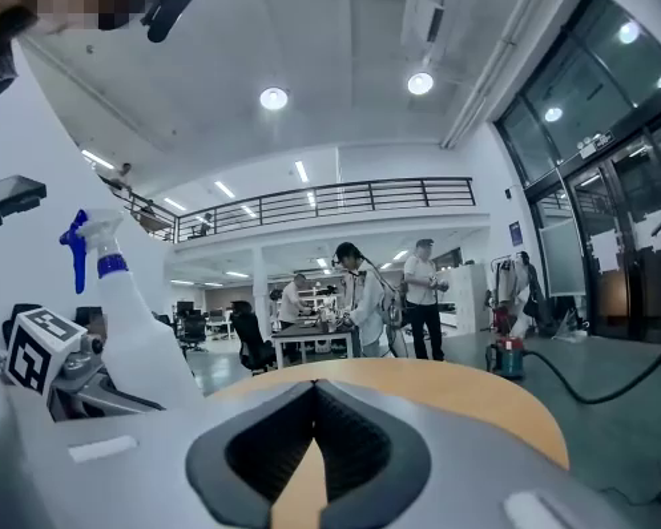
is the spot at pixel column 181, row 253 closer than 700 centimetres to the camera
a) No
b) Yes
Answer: b
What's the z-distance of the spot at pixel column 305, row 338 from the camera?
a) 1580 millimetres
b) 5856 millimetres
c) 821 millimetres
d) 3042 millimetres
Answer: a
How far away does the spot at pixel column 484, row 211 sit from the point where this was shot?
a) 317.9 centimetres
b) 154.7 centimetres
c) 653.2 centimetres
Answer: a
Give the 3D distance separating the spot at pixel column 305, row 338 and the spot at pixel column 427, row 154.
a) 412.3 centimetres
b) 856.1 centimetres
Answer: a
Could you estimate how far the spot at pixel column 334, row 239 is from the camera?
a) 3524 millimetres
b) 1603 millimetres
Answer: a
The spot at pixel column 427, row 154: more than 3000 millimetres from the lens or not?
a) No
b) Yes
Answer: b
